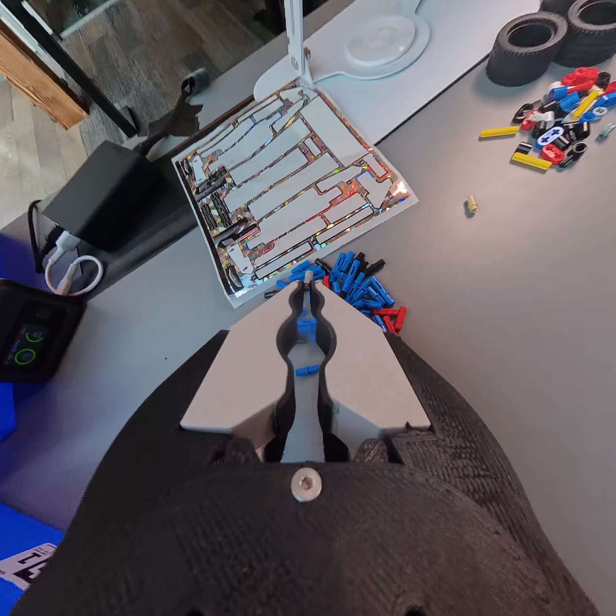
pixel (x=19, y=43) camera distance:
139.6 centimeters
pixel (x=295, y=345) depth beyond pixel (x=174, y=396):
11.1 centimeters
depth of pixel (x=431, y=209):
18.8 centimeters
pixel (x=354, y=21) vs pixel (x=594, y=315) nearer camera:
Pixel (x=594, y=315)
